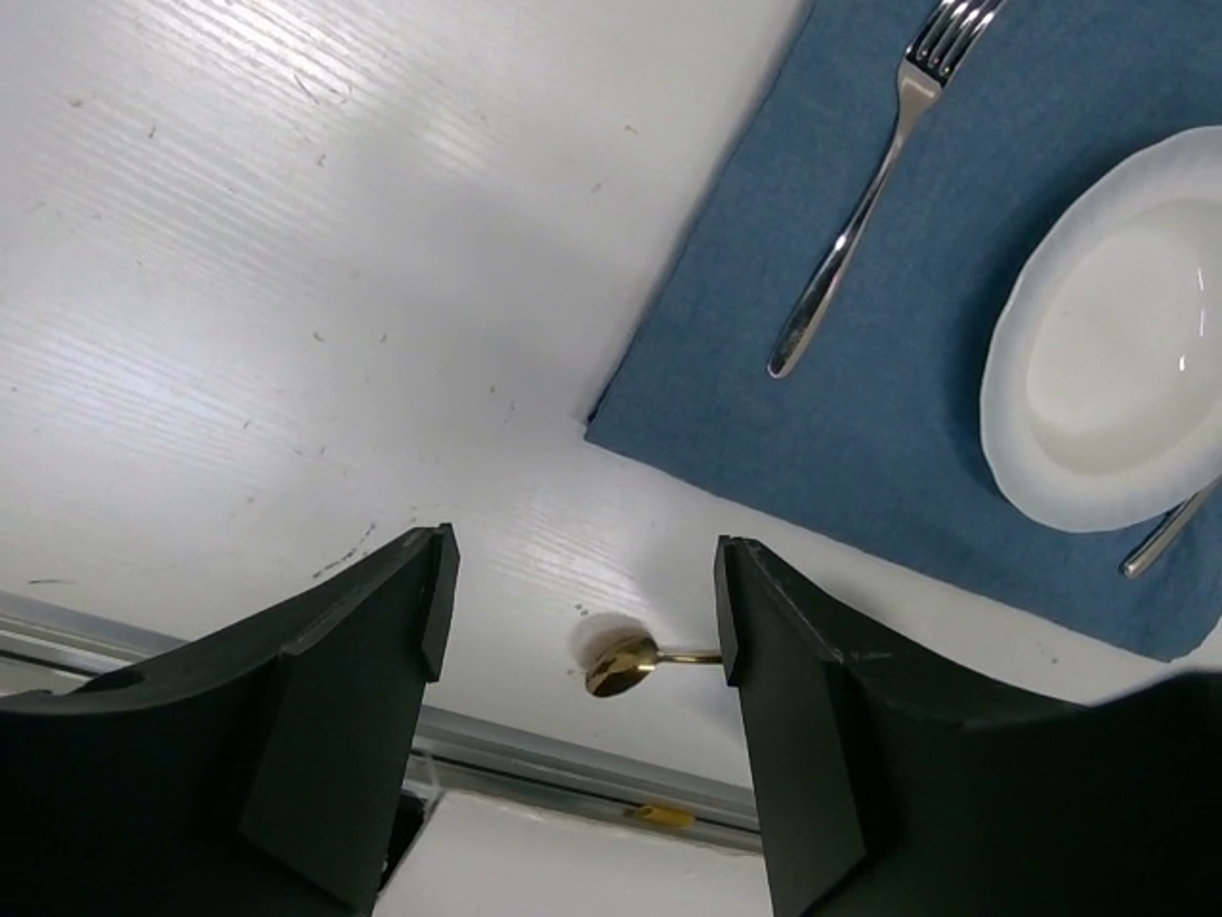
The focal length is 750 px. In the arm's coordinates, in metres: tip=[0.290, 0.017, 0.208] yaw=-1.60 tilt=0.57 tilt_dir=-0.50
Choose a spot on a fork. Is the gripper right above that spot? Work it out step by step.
Fork: at (951, 46)
Spot straight below the gripper: (473, 338)
Gap right in the picture ≈ 0.212 m
Gap up in the picture ≈ 0.120 m
Picture right, in the arm's axes = (cos(yaw), sin(yaw)) = (cos(-1.60), sin(-1.60)) = (-0.029, -1.000)
Picture up, in the arm's axes = (-sin(yaw), cos(yaw)) = (1.000, -0.029)
Move = gap right × picture right + gap up × picture up = 0.212 × (-0.029, -1.000) + 0.120 × (1.000, -0.029) = (0.114, -0.215) m
Target = tip + move = (0.290, 0.017) + (0.114, -0.215) = (0.404, -0.198) m
Length of the move = √(0.114² + (-0.215)²) = 0.243 m
Lined up (within 0.02 m)? 0.243 ≥ 0.02, so no
